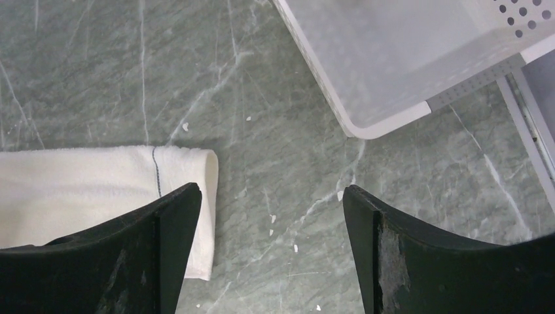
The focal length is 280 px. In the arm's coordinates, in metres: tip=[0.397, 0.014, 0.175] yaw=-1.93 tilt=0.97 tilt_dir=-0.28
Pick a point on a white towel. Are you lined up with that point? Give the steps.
White towel: pixel (70, 188)
Where the gripper would land if lowered vertically: (296, 187)
Offset right in the picture ≈ -0.278 m
Offset up in the picture ≈ -0.001 m
Picture right, in the arm's axes = (cos(yaw), sin(yaw)) = (cos(-1.93), sin(-1.93)) = (-0.352, -0.936)
Picture up, in the arm's axes = (-sin(yaw), cos(yaw)) = (0.936, -0.352)
Move = offset right × picture right + offset up × picture up = -0.278 × (-0.352, -0.936) + (-0.001) × (0.936, -0.352) = (0.097, 0.261) m
Target = tip + move = (0.397, 0.014) + (0.097, 0.261) = (0.494, 0.275) m
Distance to move = √(0.097² + 0.261²) = 0.278 m
Lined up (within 0.02 m)? 0.278 ≥ 0.02, so no
